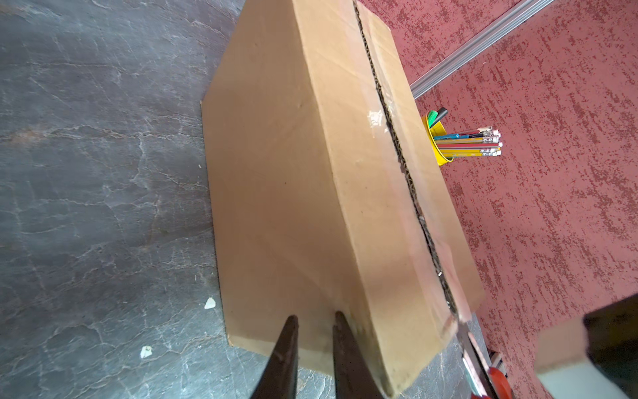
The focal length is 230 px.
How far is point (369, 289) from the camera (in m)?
0.088
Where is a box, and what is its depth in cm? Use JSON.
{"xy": [324, 206], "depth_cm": 10.2}
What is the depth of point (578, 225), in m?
0.467
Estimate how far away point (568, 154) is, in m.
0.485
